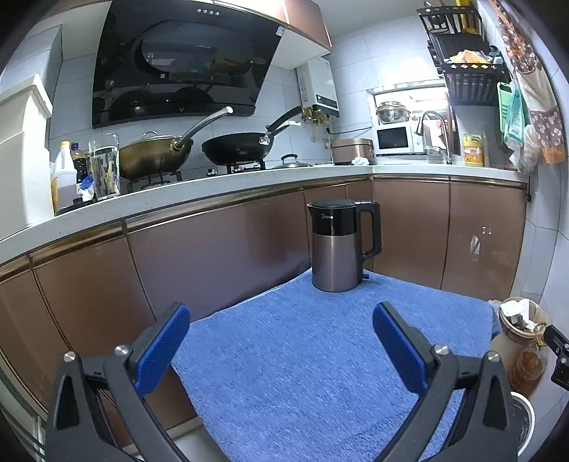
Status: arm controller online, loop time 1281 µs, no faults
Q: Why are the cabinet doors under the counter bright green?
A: They're not green; they're glossy brown.
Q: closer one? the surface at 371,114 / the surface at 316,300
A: surface at 316,300
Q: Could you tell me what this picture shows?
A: It shows a kitchen with glossy brown cabinets and a cluttered counter, seen from behind a gripper's black fingers, with a kettle standing on a blue surface in the middle.
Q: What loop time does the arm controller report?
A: 1281 µs
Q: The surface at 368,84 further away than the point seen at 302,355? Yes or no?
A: yes
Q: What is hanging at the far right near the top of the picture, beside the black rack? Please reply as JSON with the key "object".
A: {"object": "patterned cloth and plastic bags"}
